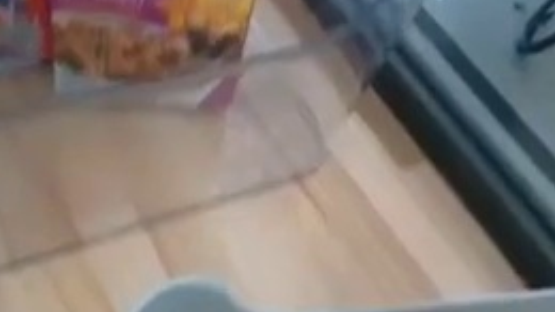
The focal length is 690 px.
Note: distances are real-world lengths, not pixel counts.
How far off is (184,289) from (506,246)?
16.4 cm

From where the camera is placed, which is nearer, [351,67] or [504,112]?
[351,67]

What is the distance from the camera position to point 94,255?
0.24m

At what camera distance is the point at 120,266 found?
0.24 meters

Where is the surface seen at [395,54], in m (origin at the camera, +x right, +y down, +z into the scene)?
(0.055, -0.046, 0.327)

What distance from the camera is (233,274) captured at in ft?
0.83

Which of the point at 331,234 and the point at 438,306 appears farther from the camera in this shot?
the point at 331,234

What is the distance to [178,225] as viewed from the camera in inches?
10.27

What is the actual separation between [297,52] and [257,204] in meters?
0.08

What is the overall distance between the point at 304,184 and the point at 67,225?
0.315 ft

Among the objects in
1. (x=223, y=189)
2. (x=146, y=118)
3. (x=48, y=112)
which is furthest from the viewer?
(x=223, y=189)

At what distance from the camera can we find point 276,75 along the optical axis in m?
0.22

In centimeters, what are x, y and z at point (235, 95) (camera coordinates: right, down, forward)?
(-1.3, -1.8, 21.9)

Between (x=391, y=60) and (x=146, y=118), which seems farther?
(x=391, y=60)

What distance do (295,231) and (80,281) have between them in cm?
8.3

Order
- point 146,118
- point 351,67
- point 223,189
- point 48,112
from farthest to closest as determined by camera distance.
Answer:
point 223,189 → point 351,67 → point 146,118 → point 48,112

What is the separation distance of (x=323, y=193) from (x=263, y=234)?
3.4cm

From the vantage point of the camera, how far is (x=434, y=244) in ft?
0.92

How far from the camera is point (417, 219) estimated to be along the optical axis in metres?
0.29

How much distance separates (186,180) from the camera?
249mm

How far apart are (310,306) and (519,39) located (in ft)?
5.77

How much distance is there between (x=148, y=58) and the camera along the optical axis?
27.1 cm

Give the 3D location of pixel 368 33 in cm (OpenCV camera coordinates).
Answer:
(3.0, -4.0, 23.2)
